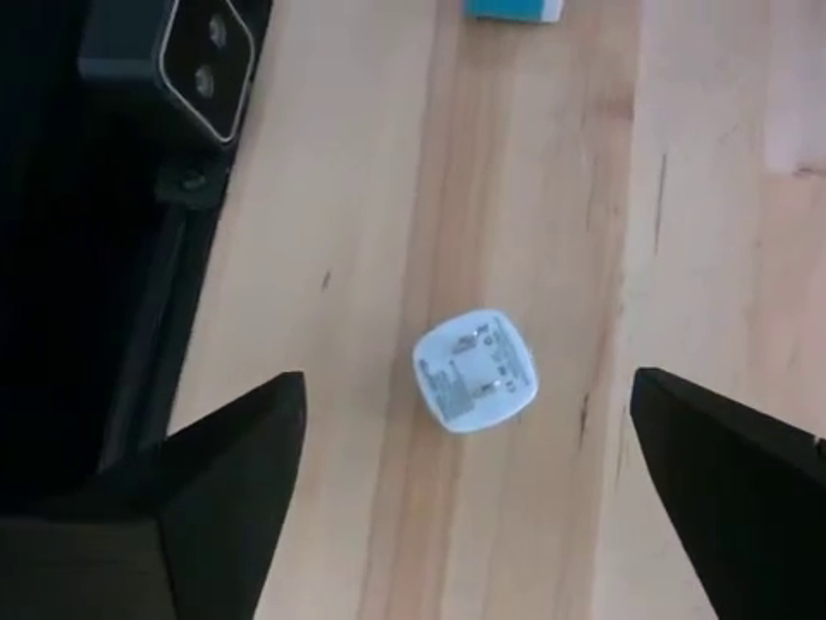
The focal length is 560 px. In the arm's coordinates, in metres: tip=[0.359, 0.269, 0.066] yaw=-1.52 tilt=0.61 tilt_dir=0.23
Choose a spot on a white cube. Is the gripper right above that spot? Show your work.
White cube: at (477, 369)
Where the gripper would land: (492, 414)
Gap right in the picture ≈ -0.003 m
Gap up in the picture ≈ 0.012 m
Picture right, in the arm's axes = (cos(yaw), sin(yaw)) = (cos(-1.52), sin(-1.52)) = (0.051, -0.999)
Picture up, in the arm's axes = (-sin(yaw), cos(yaw)) = (0.999, 0.051)
Move = gap right × picture right + gap up × picture up = -0.003 × (0.051, -0.999) + 0.012 × (0.999, 0.051) = (0.012, 0.004) m
Target = tip + move = (0.359, 0.269) + (0.012, 0.004) = (0.371, 0.273) m
Distance to move = √(0.012² + 0.004²) = 0.013 m
Lined up (within 0.02 m)? 0.013 < 0.02, so yes
